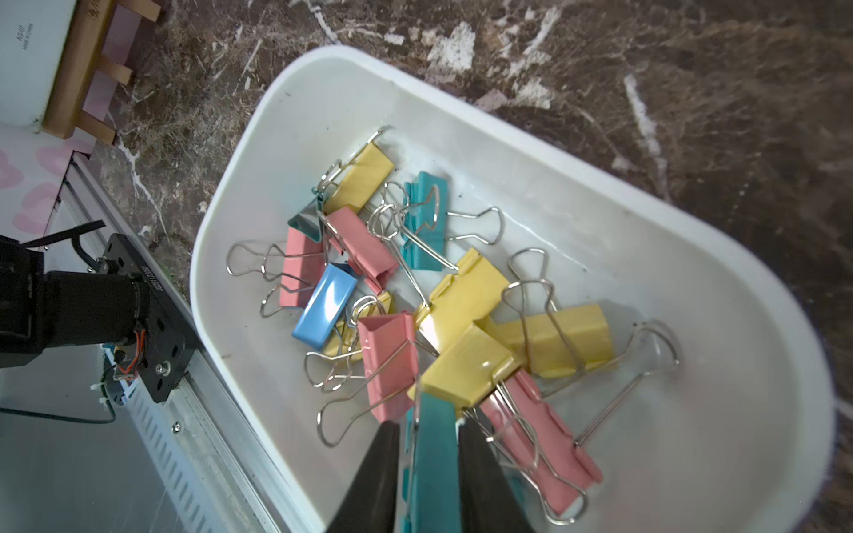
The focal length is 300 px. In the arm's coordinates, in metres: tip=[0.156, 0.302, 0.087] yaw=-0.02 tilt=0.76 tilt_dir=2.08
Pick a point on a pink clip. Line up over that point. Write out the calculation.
Pink clip: at (386, 332)
Going straight down, the gripper lands at: (460, 409)
Gap right in the image ≈ -0.035 m
Gap up in the image ≈ 0.029 m
Image right, in the arm's axes = (cos(yaw), sin(yaw)) = (cos(-0.02), sin(-0.02)) = (1.000, -0.020)
Image up, in the arm's axes = (-sin(yaw), cos(yaw)) = (0.020, 1.000)
Move = gap right × image right + gap up × image up = -0.035 × (1.000, -0.020) + 0.029 × (0.020, 1.000) = (-0.034, 0.030) m
New position = tip + move = (0.156, 0.302) + (-0.034, 0.030) = (0.122, 0.332) m
Length of the move = √((-0.034)² + 0.030²) = 0.045 m
Already lined up (within 0.02 m)? 0.045 ≥ 0.02, so no
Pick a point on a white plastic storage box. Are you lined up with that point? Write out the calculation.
White plastic storage box: at (712, 450)
Going straight down, the gripper lands at: (460, 409)
Gap right in the image ≈ 0.081 m
Gap up in the image ≈ -0.001 m
Image right, in the arm's axes = (cos(yaw), sin(yaw)) = (cos(-0.02), sin(-0.02)) = (1.000, -0.020)
Image up, in the arm's axes = (-sin(yaw), cos(yaw)) = (0.020, 1.000)
Move = gap right × image right + gap up × image up = 0.081 × (1.000, -0.020) + (-0.001) × (0.020, 1.000) = (0.081, -0.003) m
New position = tip + move = (0.156, 0.302) + (0.081, -0.003) = (0.237, 0.299) m
Length of the move = √(0.081² + (-0.003)²) = 0.081 m
Lined up (within 0.02 m)? 0.081 ≥ 0.02, so no
